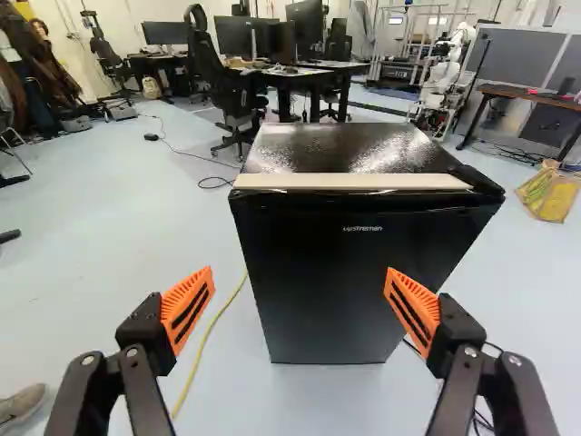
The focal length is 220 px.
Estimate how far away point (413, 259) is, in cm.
45.6
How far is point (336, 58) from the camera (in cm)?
269.8
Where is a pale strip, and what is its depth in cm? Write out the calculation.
Location: (354, 181)
Opposite edges: (235, 181), (462, 181)
Apparent span = 462 - 235 = 227 px
Physical span ≈ 42.3 cm
Depth = focal length × physical span / apparent span = 220 × 42.3 / 227 = 41.0 cm
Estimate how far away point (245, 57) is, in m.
2.320
